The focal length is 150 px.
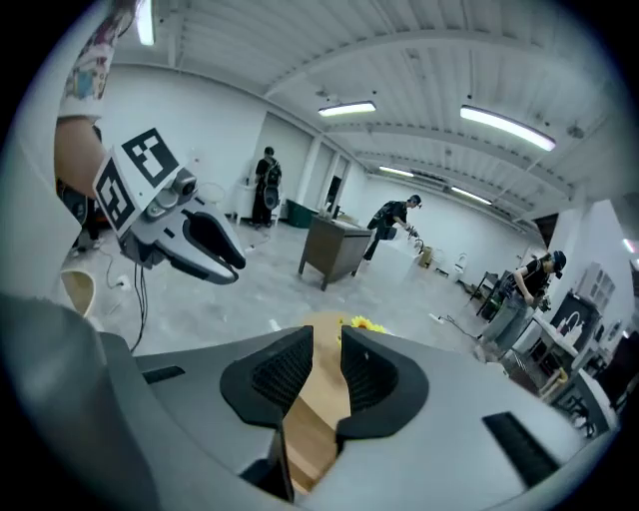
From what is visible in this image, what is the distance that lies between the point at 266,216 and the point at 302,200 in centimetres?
163.5

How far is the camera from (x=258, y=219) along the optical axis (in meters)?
3.038

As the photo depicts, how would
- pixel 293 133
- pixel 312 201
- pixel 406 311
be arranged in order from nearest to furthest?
pixel 406 311 < pixel 293 133 < pixel 312 201

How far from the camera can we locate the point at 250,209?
292.9cm

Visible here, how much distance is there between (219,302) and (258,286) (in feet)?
1.397

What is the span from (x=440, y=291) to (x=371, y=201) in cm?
440.5

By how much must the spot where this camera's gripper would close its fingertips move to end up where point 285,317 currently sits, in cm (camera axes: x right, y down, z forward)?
(-36.3, 49.3, 108.5)

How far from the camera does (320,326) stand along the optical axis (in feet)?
2.140

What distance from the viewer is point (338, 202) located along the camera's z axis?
17.836 ft

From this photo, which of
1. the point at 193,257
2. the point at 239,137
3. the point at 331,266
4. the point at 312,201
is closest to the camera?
the point at 193,257

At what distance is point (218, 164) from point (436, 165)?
17.355ft

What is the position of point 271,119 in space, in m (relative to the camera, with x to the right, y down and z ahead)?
(-1.351, -3.146, 2.708)

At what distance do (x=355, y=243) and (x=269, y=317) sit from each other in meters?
1.231

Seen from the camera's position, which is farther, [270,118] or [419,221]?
[419,221]

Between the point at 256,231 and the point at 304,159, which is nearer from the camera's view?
the point at 256,231

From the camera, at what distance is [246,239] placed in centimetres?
235.7

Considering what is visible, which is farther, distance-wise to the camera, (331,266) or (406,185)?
(406,185)

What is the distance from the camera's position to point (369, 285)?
2206 millimetres

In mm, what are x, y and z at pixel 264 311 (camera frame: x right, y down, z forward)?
(-545, 494, 1167)

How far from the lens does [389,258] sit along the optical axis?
2633 millimetres

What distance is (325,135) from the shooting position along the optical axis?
372.5 centimetres

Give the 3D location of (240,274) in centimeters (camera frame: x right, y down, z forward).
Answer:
(-95.9, 23.3, 148.7)

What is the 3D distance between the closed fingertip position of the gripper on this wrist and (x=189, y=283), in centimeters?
159.9

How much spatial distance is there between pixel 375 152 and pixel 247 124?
148.60 inches

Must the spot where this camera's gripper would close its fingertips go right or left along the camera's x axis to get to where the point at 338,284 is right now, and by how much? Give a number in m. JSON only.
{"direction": "right", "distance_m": 0.143}

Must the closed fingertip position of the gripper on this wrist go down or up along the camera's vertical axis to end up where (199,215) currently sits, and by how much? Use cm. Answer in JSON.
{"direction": "up", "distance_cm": 10.0}

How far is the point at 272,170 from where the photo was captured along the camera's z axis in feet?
8.633
